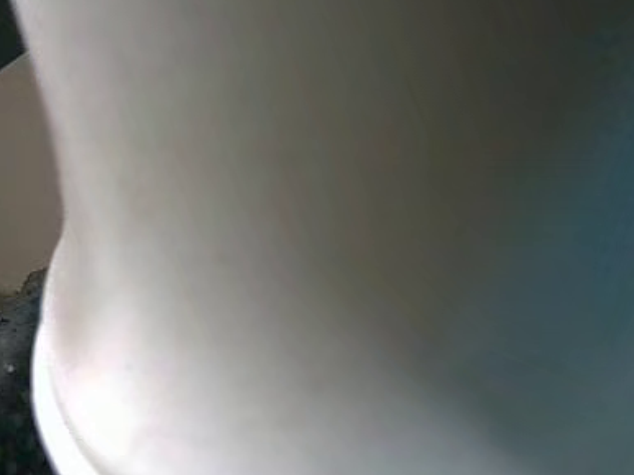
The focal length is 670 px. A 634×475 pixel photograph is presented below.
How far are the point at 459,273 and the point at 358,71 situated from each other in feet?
0.12

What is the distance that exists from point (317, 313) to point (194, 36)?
0.06 m

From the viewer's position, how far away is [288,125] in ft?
0.22

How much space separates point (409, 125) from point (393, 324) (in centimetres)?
3.1

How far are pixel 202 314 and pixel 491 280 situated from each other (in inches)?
2.16

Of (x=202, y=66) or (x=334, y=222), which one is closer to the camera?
(x=202, y=66)

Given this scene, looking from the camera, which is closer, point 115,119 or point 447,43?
point 115,119

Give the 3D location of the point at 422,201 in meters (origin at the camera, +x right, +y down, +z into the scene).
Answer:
(0.015, -0.005, 0.099)

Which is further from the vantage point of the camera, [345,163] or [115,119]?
[345,163]

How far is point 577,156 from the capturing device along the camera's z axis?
9.5 cm

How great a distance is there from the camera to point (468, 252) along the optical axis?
0.338ft

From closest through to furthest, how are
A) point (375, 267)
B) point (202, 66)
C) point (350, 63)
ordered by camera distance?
point (202, 66)
point (350, 63)
point (375, 267)

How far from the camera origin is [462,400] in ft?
0.33

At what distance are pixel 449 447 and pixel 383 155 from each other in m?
0.04

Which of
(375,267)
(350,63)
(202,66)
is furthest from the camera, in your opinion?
(375,267)

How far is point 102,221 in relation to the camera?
6.1 cm

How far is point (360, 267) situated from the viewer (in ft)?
0.33

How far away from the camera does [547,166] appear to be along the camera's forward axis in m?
0.10

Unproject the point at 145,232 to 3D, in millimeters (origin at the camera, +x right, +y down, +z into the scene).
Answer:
(-15, 0, 58)

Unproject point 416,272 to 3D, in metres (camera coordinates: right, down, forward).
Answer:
(0.015, 0.005, 0.103)

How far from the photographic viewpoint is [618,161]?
0.231ft

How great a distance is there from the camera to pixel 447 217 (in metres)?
0.10
